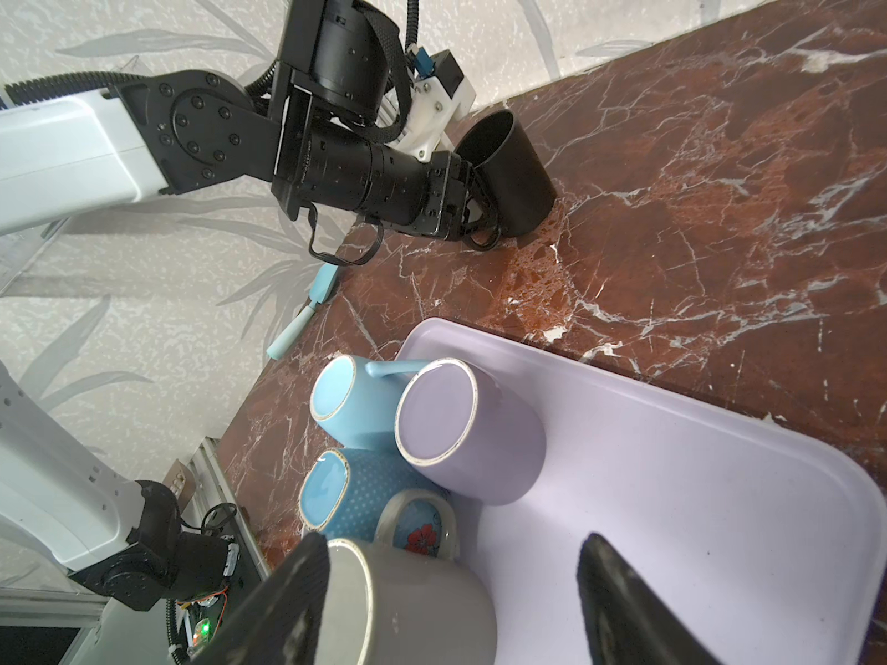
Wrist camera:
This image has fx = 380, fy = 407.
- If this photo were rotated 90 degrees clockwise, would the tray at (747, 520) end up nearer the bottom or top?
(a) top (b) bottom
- b
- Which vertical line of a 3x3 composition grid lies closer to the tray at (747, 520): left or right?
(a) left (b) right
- b
